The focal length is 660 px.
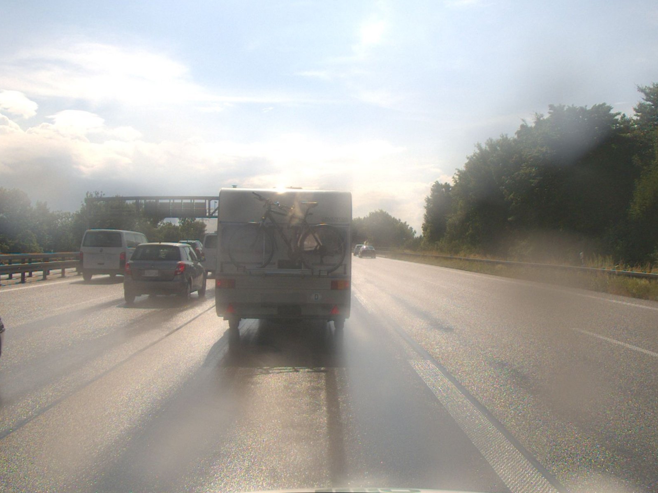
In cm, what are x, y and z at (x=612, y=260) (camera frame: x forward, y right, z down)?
(2752, 1180, 54)

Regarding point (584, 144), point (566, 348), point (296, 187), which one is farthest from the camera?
point (584, 144)

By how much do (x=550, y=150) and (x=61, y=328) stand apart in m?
29.4

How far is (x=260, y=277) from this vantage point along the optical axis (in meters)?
10.2

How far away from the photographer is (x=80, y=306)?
15716 millimetres

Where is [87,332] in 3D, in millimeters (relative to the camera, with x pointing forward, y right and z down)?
(11360, -4113, 1394)

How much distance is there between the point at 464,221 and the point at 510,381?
58244 millimetres

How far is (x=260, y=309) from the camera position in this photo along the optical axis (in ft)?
33.8

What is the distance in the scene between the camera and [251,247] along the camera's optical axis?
10121 mm

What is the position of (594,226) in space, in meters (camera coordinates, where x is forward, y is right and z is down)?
(33.59, 13.44, -0.99)

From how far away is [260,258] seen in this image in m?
10.3

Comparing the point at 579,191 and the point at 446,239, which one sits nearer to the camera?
the point at 579,191

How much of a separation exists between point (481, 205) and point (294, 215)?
44.1 metres

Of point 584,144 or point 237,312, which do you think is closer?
point 237,312

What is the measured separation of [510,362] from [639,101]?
2758 centimetres

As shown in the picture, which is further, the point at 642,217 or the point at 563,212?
the point at 563,212

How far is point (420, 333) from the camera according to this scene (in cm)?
1171

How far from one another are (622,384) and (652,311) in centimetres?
997

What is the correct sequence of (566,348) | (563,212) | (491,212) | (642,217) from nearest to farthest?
(566,348) < (642,217) < (563,212) < (491,212)

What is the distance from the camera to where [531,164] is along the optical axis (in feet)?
119

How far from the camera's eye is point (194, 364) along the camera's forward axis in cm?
846

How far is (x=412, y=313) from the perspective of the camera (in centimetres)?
1483

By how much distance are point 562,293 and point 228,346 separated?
49.5 ft
